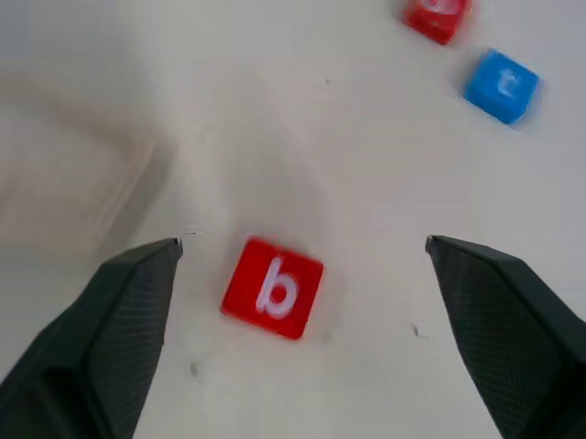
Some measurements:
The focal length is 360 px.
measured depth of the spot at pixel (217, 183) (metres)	0.174
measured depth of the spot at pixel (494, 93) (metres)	0.191
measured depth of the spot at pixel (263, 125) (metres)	0.186
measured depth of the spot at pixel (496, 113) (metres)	0.196
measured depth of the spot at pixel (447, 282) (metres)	0.095
